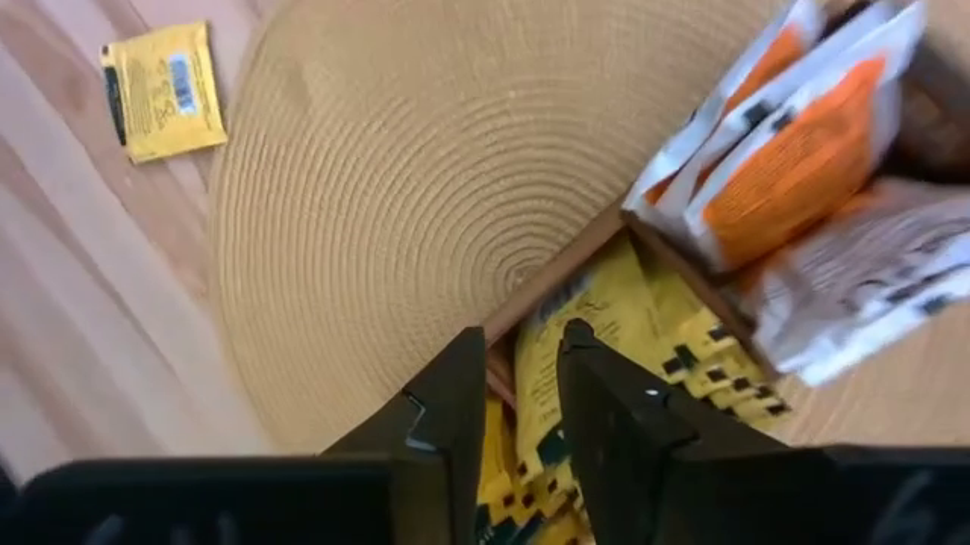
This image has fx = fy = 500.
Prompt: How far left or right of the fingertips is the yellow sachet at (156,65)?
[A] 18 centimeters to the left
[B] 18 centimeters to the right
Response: A

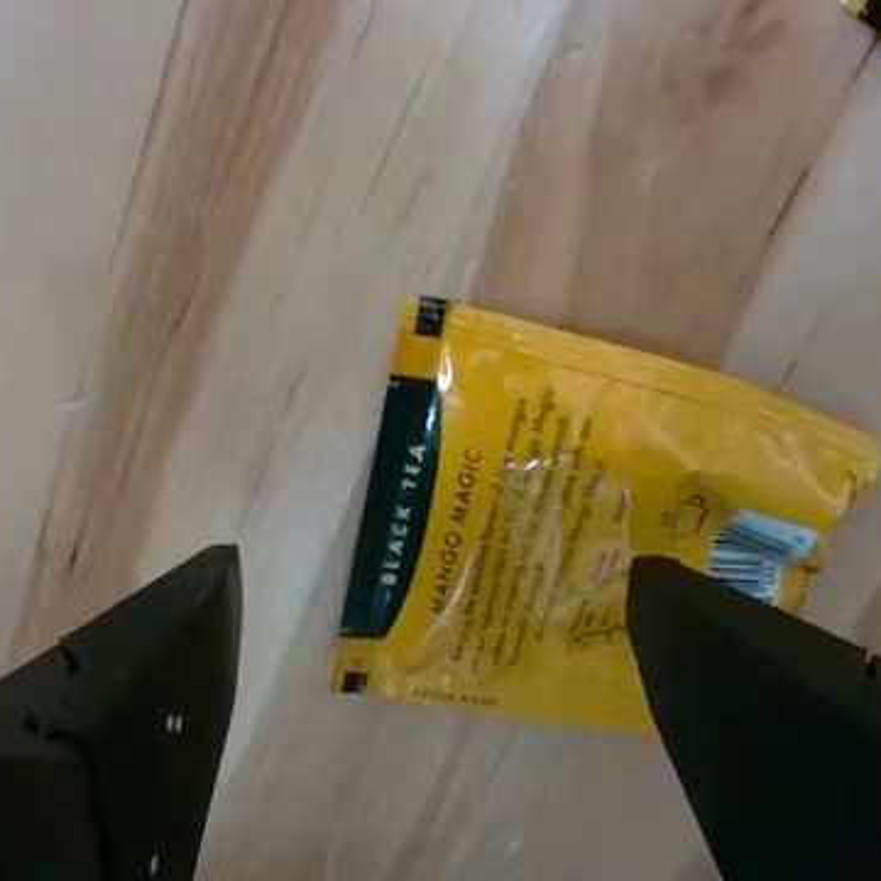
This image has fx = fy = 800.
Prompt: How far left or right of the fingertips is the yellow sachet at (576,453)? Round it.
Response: 2 centimeters to the right

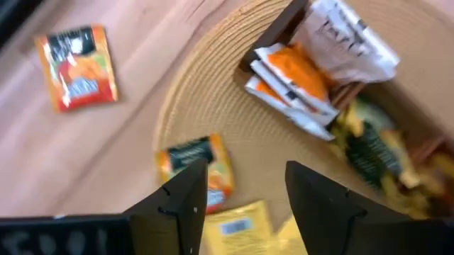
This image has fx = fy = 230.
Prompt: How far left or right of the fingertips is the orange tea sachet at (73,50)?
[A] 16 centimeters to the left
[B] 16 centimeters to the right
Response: A

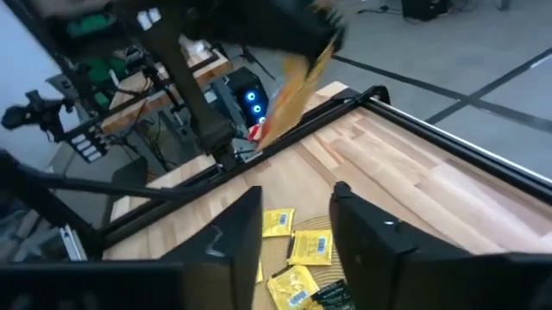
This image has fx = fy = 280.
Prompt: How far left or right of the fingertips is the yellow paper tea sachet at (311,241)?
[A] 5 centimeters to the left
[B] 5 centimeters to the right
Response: B

